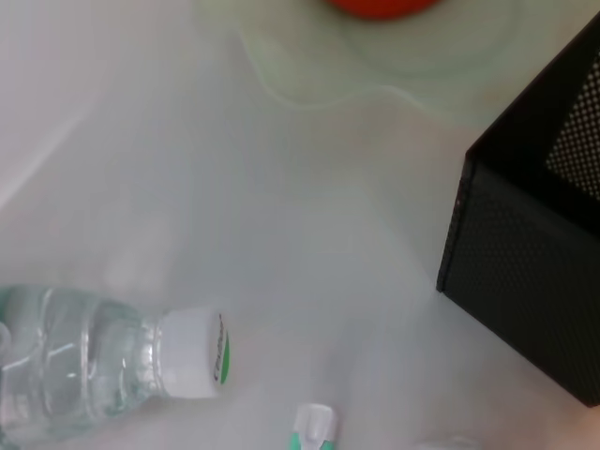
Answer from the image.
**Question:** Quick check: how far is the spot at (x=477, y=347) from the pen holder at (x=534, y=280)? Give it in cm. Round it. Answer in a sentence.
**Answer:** The actual distance between the spot at (x=477, y=347) and the pen holder at (x=534, y=280) is close to 7 cm.

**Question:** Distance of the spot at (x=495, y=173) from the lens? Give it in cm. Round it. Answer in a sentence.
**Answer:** The depth of the spot at (x=495, y=173) is 14 cm.

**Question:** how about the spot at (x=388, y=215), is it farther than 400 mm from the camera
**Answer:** No

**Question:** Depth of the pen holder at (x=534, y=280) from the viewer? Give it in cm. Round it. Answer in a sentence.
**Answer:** In camera coordinates, the pen holder at (x=534, y=280) has a depth of 16 cm.

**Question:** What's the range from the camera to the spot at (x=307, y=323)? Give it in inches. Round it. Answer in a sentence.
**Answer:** The estimated depth of the spot at (x=307, y=323) from the camera is 9 in.

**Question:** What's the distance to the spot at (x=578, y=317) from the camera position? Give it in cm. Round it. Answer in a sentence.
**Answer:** The distance from the camera to the spot at (x=578, y=317) is 16 cm.

